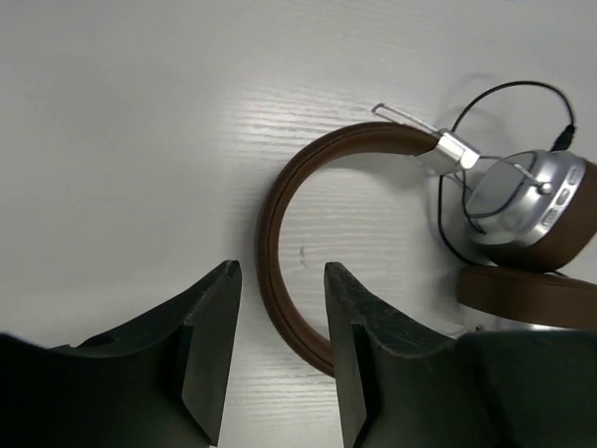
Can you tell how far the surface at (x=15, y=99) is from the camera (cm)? approx. 19.9 cm
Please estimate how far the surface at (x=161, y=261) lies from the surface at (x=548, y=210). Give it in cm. approx. 21.2 cm
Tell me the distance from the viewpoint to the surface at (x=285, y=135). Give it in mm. approx. 236 mm
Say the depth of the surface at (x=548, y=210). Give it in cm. approx. 20.3 cm
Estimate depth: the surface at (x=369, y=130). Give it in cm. approx. 21.2 cm
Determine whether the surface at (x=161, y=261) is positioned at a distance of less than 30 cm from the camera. yes
